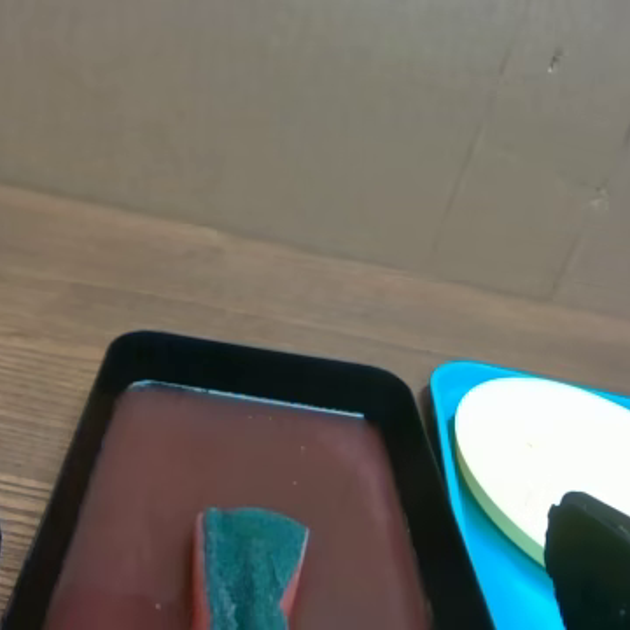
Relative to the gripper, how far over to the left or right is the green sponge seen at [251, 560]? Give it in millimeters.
Probably 11 millimeters left.

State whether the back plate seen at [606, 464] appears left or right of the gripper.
The answer is right.

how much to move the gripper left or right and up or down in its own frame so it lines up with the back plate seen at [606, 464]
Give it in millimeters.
It's 227 millimeters right and 191 millimeters down.

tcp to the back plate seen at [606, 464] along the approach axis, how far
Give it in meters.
0.234 meters.

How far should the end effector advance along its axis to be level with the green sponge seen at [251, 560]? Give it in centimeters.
10.4 centimeters or so.

